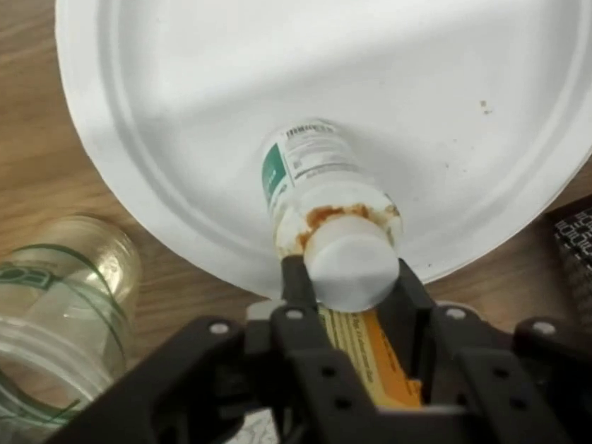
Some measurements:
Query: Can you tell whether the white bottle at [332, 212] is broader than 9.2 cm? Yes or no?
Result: no
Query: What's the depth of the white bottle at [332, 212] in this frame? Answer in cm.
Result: 16.2
